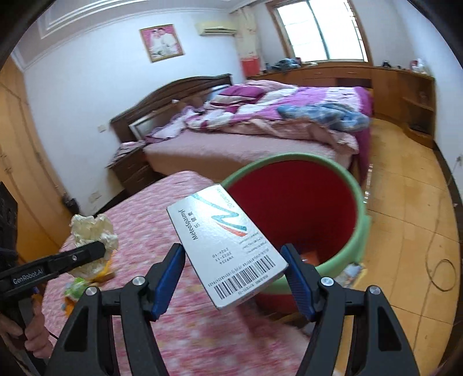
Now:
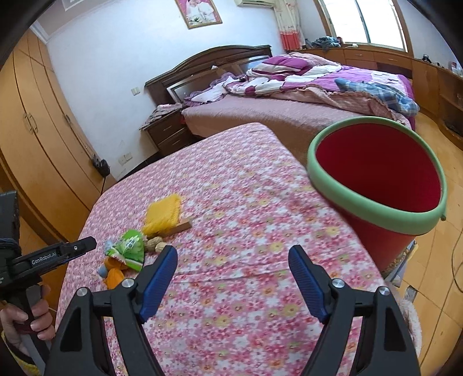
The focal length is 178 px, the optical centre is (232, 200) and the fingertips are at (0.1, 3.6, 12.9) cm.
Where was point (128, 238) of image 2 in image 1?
[77, 283]
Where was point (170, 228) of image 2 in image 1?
[101, 277]
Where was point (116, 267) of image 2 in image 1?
[70, 304]
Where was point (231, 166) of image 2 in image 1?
[150, 222]
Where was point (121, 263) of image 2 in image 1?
[72, 302]
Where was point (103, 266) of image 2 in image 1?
[64, 303]
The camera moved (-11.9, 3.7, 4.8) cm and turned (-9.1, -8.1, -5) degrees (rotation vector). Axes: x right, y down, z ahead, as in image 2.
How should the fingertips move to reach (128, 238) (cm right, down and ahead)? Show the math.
In image 1: (77, 283)
Lens distortion: too large to triangulate
Depth ≈ 22.6 cm
Right of the camera ≈ -15.2 cm
Down from the camera ≈ 5.6 cm
Offset = (right, down, depth) - fingertips = (-15.2, 5.6, 22.6) - (0.1, 3.6, 12.9) = (-15.3, 2.0, 9.7) cm
Between the fingers? no
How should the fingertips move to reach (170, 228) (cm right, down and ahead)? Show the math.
In image 1: (101, 277)
Lens distortion: too large to triangulate
Depth ≈ 23.5 cm
Right of the camera ≈ -8.6 cm
Down from the camera ≈ 3.9 cm
Offset = (right, down, depth) - fingertips = (-8.6, 3.9, 23.5) - (0.1, 3.6, 12.9) = (-8.7, 0.3, 10.6) cm
Between the fingers? no
